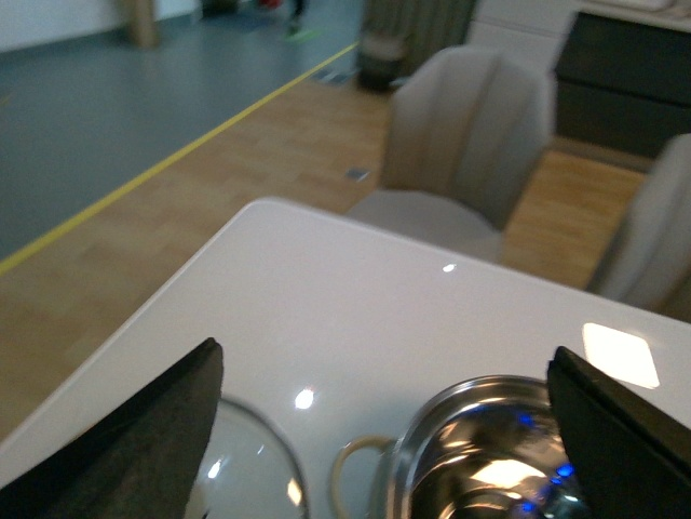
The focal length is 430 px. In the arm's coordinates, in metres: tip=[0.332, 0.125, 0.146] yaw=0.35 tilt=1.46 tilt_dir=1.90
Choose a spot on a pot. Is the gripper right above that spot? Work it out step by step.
Pot: at (481, 453)
Where the gripper would land: below the picture
Gap right in the picture ≈ 0.146 m
Gap up in the picture ≈ 0.123 m
Picture right, in the arm's axes = (cos(yaw), sin(yaw)) = (cos(0.35), sin(0.35)) = (0.939, 0.343)
Picture up, in the arm's axes = (-sin(yaw), cos(yaw)) = (-0.343, 0.939)
Move = gap right × picture right + gap up × picture up = 0.146 × (0.939, 0.343) + 0.123 × (-0.343, 0.939) = (0.095, 0.166) m
New position = tip + move = (0.332, 0.125) + (0.095, 0.166) = (0.427, 0.291) m
Length of the move = √(0.095² + 0.166²) = 0.191 m
Lined up (within 0.02 m)? 0.191 ≥ 0.02, so no
